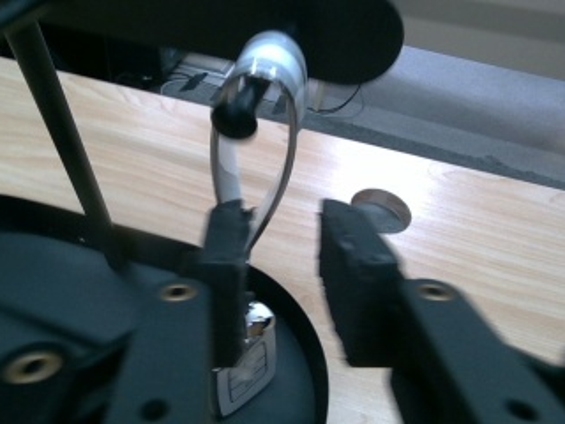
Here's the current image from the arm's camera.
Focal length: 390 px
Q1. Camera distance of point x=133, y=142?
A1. 0.345 metres

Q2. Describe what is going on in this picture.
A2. Dark gripper jaws reach over a light wood-toned surface, next to a dark rounded tray-like base. A strap loops over the end of a dark bar, with a shiny metal piece near its lower end. Cables and a grey floor can be seen beyond the edge of the surface.

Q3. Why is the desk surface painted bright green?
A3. It isn't green; it's light wood-toned.

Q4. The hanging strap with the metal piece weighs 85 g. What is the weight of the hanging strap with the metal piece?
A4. 85 g

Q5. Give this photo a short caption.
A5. Robot gripper near a hanging strap

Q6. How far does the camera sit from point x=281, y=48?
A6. 0.086 metres

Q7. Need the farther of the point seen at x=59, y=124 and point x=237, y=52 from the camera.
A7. the point seen at x=59, y=124

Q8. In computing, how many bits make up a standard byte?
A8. Eight bits

